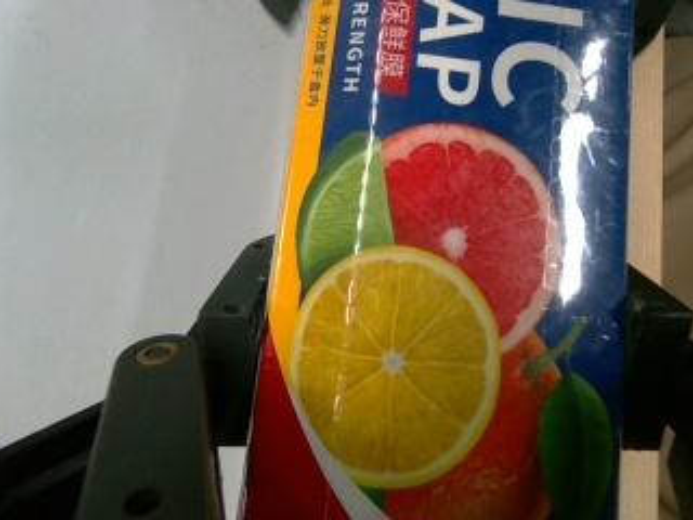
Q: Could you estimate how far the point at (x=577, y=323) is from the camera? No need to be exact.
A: 6 centimetres.
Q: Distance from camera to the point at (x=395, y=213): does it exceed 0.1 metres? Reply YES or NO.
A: NO.
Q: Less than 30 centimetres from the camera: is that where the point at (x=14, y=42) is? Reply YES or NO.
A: YES.
